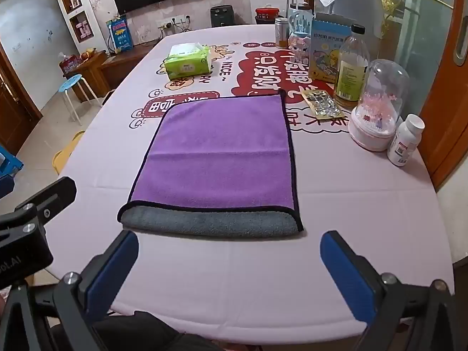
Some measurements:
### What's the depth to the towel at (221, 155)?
The camera is 40.7 cm from the towel at (221, 155).

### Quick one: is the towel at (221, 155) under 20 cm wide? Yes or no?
no

